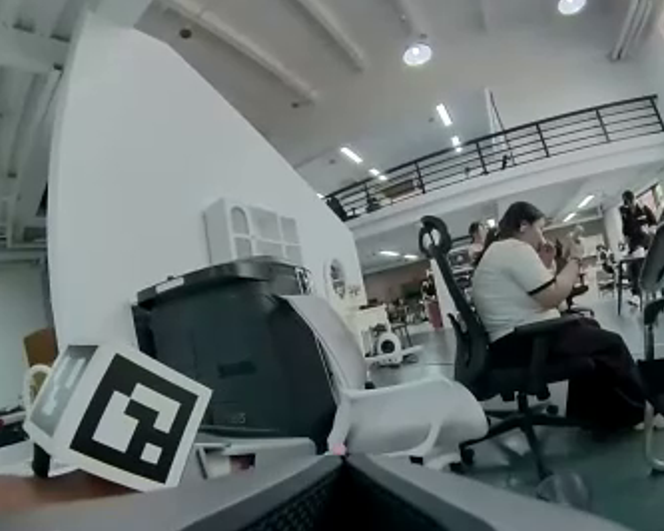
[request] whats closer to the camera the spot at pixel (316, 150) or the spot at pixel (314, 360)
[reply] spot at pixel (314, 360)
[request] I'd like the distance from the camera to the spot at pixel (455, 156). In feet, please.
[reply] 17.0
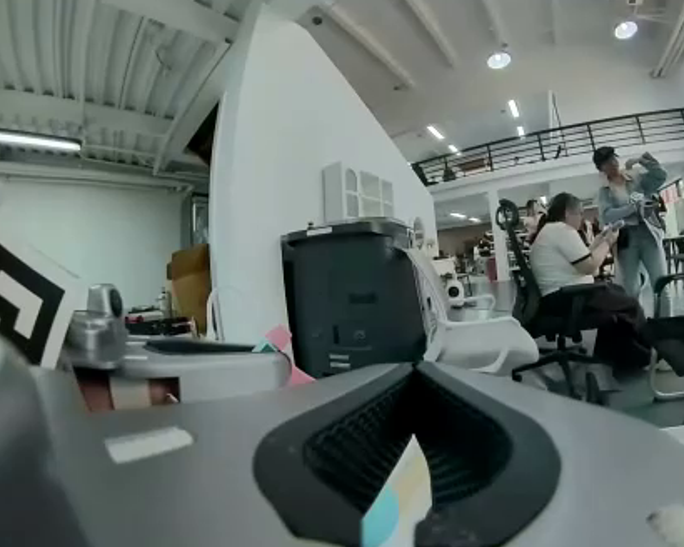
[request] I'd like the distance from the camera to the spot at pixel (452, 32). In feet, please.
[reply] 11.1
